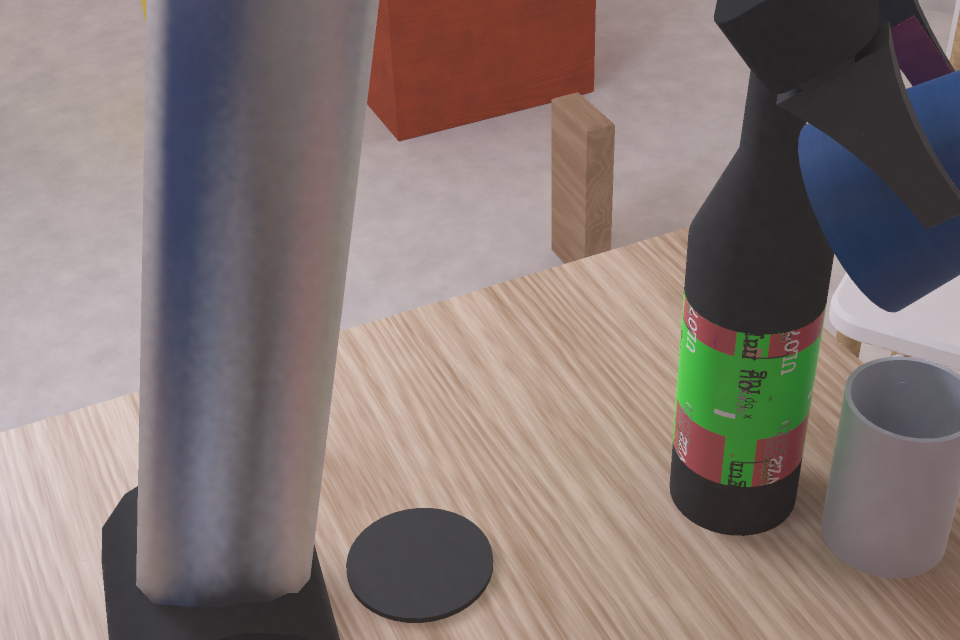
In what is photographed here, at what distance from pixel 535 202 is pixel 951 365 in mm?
1195

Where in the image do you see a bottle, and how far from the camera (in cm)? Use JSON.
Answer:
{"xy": [749, 332], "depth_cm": 69.1}

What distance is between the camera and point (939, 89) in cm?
47.0

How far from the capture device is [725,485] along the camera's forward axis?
2.491 feet

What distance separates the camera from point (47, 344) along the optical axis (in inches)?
86.69

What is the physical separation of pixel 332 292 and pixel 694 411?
372 millimetres

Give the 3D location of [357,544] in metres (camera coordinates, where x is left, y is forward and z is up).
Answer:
(0.072, 0.780, -0.132)

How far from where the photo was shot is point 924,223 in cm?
45.3

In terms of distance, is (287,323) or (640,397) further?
(640,397)

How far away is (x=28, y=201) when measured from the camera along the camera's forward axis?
256.2 centimetres

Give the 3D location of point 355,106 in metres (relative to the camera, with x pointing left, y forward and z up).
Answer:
(0.036, 0.383, 0.061)

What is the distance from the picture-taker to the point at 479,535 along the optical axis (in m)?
0.783

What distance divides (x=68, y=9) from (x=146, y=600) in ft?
10.018

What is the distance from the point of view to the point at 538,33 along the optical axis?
2.695 m

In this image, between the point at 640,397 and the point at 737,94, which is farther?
the point at 737,94

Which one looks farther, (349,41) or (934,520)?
(934,520)

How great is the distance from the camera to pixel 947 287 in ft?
4.848

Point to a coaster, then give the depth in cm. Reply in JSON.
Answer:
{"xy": [419, 565], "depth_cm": 76.6}

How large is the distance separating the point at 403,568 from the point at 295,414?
35.1cm
